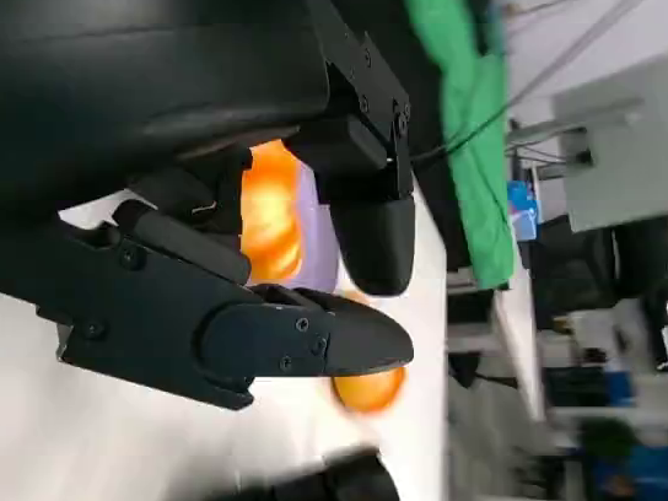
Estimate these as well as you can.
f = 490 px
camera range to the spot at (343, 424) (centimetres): 41
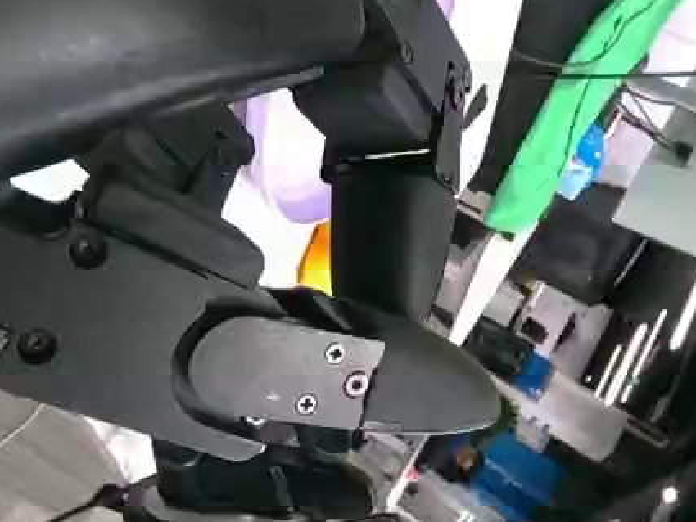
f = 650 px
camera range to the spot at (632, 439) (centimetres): 386
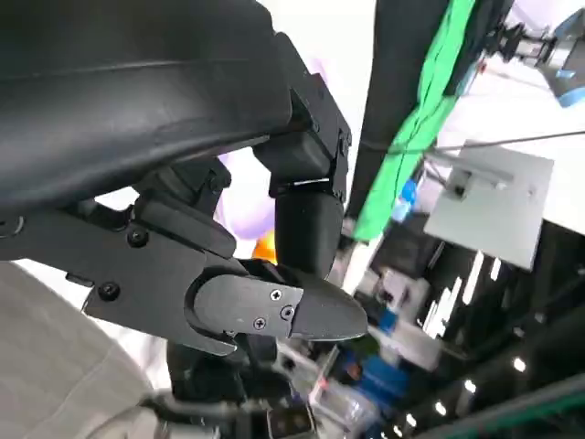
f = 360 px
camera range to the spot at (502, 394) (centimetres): 313
